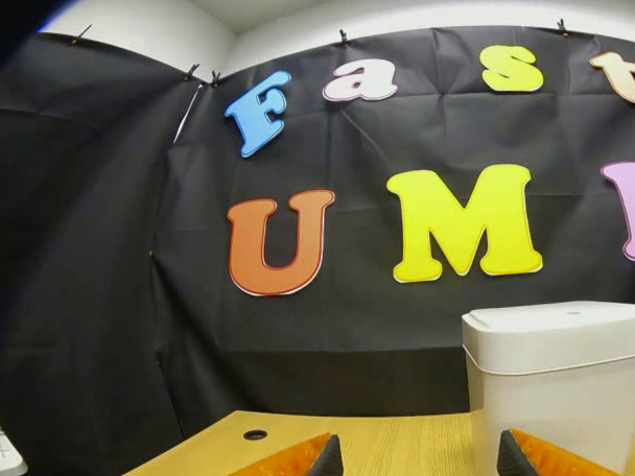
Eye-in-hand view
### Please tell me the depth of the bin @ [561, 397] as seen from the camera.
I'd say 18.1 cm.

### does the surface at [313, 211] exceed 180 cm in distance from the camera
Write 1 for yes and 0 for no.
0

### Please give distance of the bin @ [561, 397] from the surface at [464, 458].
~28.4 cm

